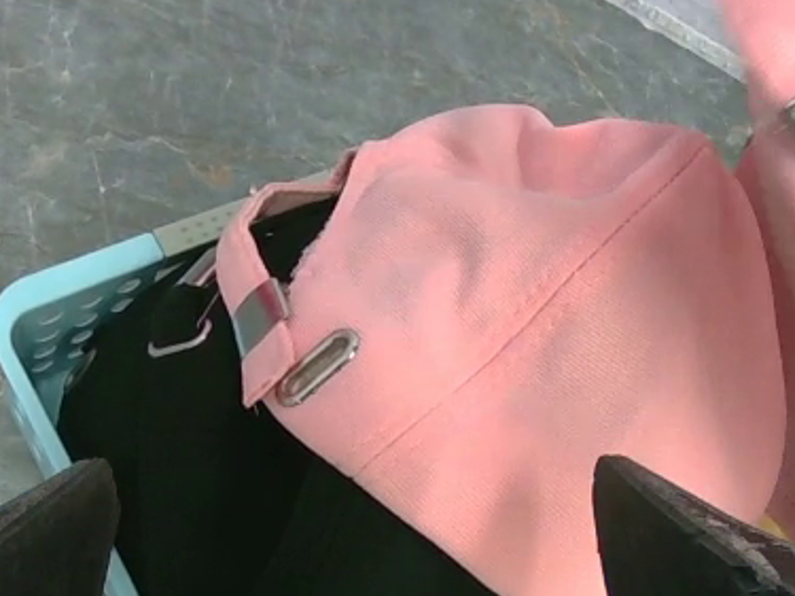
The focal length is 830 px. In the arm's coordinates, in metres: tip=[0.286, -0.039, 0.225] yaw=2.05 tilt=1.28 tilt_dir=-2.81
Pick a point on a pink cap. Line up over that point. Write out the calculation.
Pink cap: at (526, 298)
Where the gripper would land: (212, 548)
Error right in the picture ≈ 0.047 m
Error up in the picture ≈ 0.047 m
Picture right, in the arm's axes = (cos(yaw), sin(yaw)) = (cos(2.05), sin(2.05)) = (-0.461, 0.887)
Picture up, in the arm's axes = (-sin(yaw), cos(yaw)) = (-0.887, -0.461)
Move = error right × picture right + error up × picture up = 0.047 × (-0.461, 0.887) + 0.047 × (-0.887, -0.461) = (-0.063, 0.020) m
Goal = tip + move = (0.286, -0.039) + (-0.063, 0.020) = (0.223, -0.019) m
Distance to move = √((-0.063)² + 0.020²) = 0.066 m
Lined up before moving (within 0.02 m)? 0.066 ≥ 0.02, so no
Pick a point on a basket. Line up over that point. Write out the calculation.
Basket: at (45, 317)
Where the gripper would land: (212, 548)
Error right in the picture ≈ -0.048 m
Error up in the picture ≈ 0.079 m
Picture right, in the arm's axes = (cos(yaw), sin(yaw)) = (cos(2.05), sin(2.05)) = (-0.461, 0.887)
Picture up, in the arm's axes = (-sin(yaw), cos(yaw)) = (-0.887, -0.461)
Move = error right × picture right + error up × picture up = -0.048 × (-0.461, 0.887) + 0.079 × (-0.887, -0.461) = (-0.048, -0.079) m
Goal = tip + move = (0.286, -0.039) + (-0.048, -0.079) = (0.238, -0.118) m
Distance to move = √((-0.048)² + (-0.079)²) = 0.092 m
Lined up before moving (within 0.02 m)? 0.092 ≥ 0.02, so no
